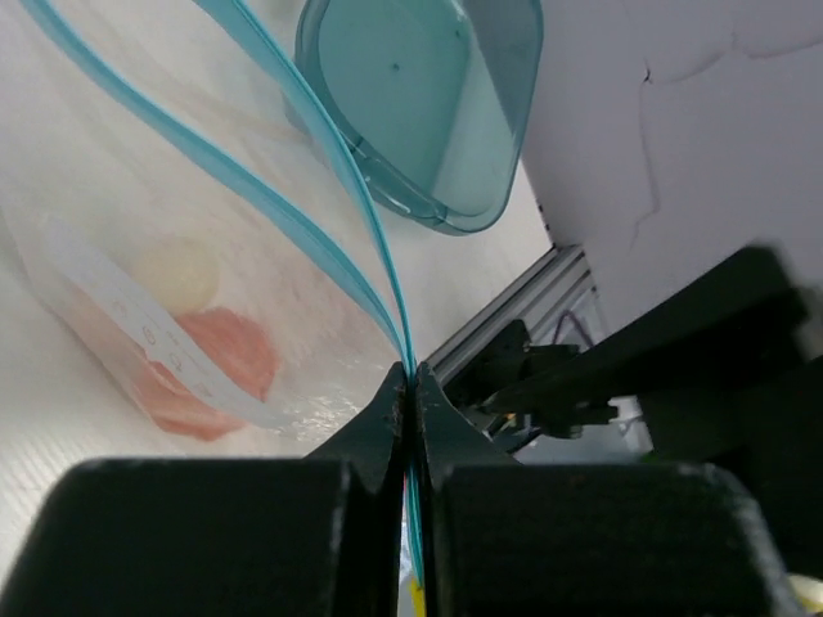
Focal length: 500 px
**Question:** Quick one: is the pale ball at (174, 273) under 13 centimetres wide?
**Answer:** yes

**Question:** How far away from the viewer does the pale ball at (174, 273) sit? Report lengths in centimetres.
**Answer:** 35.4 centimetres

